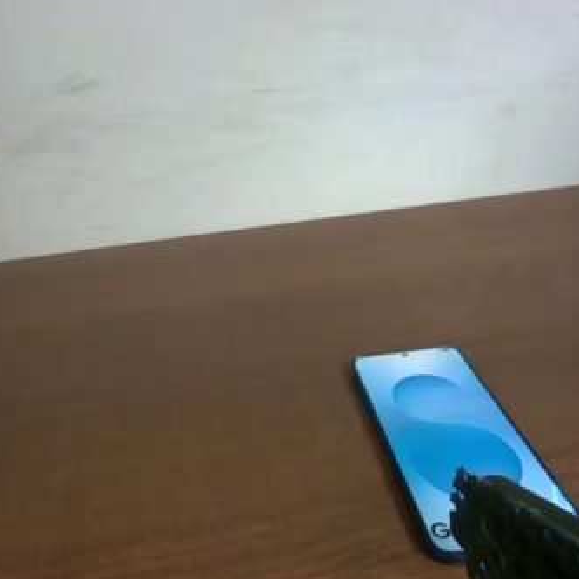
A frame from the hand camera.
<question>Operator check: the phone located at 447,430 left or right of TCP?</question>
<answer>right</answer>
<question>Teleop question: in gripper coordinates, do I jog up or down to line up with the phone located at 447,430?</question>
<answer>down</answer>
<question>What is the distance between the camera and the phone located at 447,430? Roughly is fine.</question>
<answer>roughly 0.33 m</answer>
